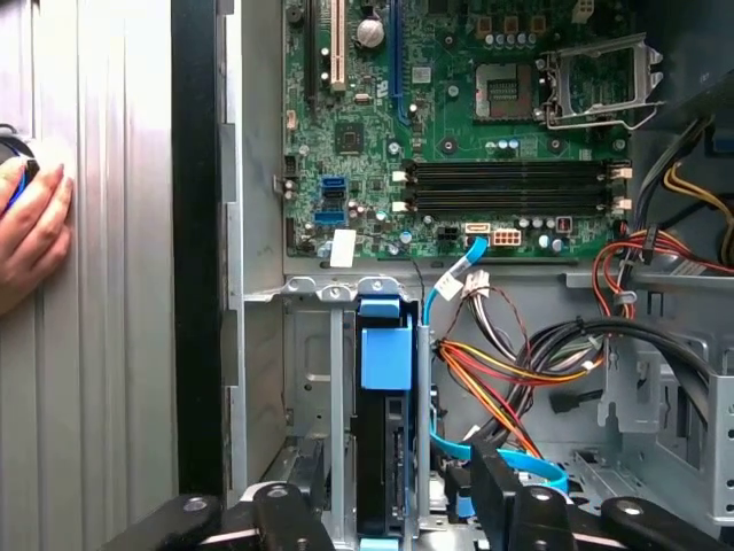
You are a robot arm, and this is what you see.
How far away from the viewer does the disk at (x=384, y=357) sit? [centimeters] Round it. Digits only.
19
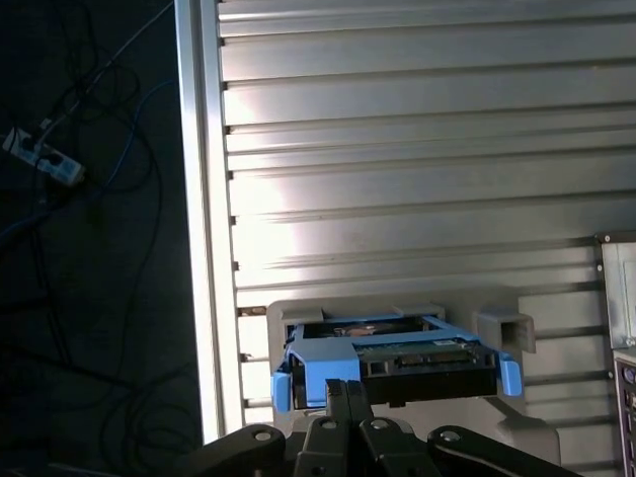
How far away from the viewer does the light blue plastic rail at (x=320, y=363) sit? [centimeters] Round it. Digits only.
19
